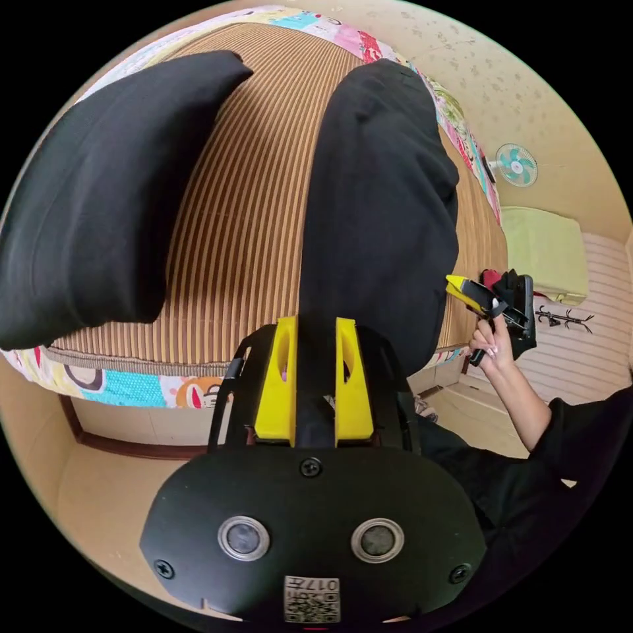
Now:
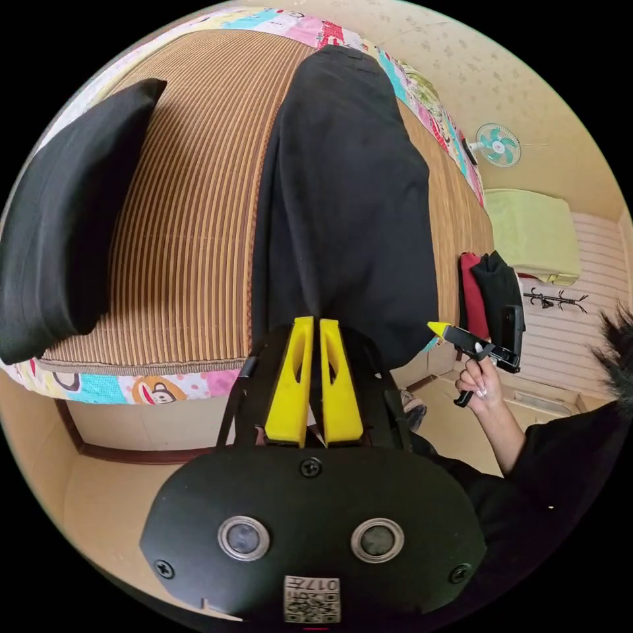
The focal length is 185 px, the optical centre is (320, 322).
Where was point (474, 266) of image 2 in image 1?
[495, 283]
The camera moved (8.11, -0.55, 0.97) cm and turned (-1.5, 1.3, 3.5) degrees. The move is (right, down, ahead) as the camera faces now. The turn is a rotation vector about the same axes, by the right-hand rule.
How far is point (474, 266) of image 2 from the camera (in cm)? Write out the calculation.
Match in image 1: (495, 283)
Lens distortion: too large to triangulate
Depth: about 41.7 cm
